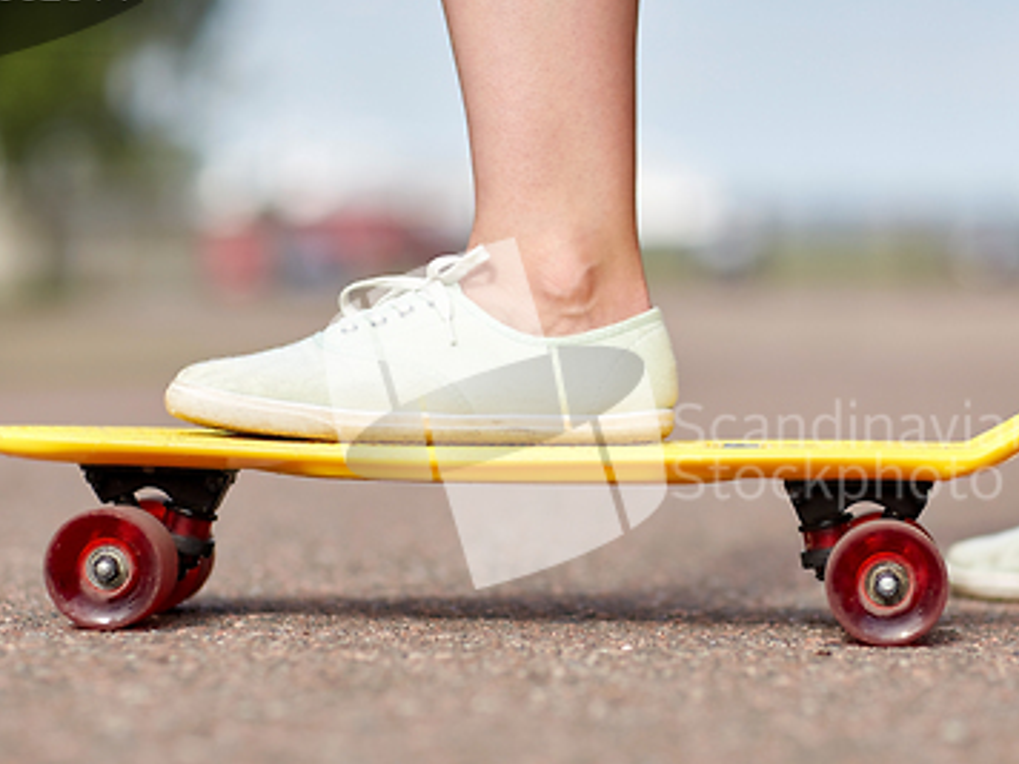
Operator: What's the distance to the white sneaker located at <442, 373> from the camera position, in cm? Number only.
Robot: 109.2
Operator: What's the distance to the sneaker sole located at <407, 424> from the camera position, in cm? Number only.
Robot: 108.3
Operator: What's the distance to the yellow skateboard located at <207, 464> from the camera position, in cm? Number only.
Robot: 107.6
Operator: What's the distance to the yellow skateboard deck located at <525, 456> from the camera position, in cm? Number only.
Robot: 106.7
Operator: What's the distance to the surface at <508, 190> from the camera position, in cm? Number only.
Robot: 111.3
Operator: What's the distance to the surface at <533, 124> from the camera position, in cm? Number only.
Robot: 110.7
